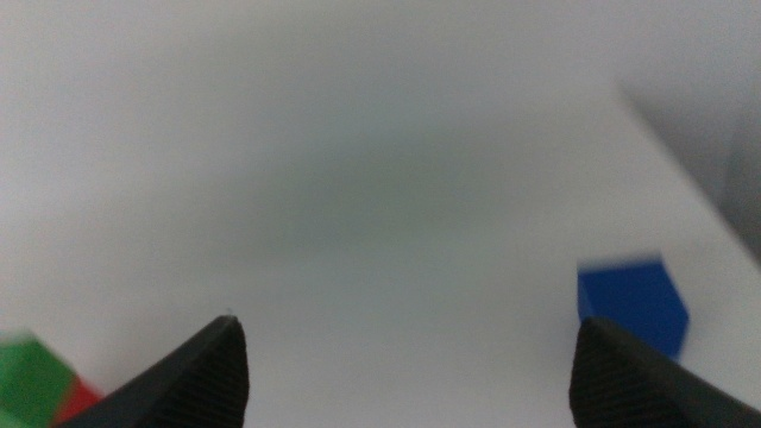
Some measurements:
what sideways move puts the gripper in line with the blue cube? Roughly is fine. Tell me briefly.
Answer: Looks like 5 in right.
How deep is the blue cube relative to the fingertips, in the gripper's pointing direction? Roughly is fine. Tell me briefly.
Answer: The blue cube is 7 in ahead.
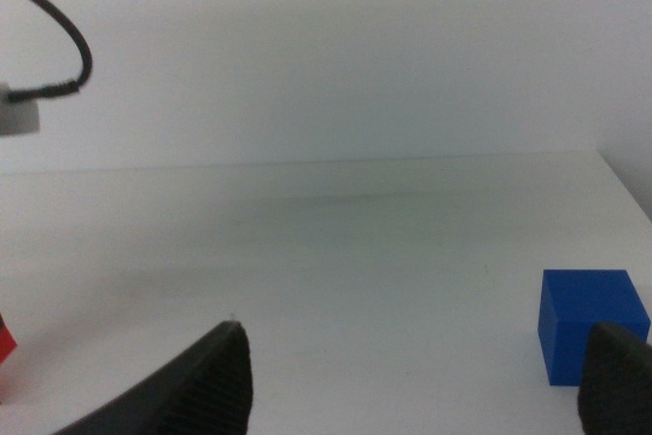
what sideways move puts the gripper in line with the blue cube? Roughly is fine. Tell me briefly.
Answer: Looks like 4 in right.
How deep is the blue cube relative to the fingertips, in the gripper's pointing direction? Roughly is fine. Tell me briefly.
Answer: The blue cube is 8 in ahead.
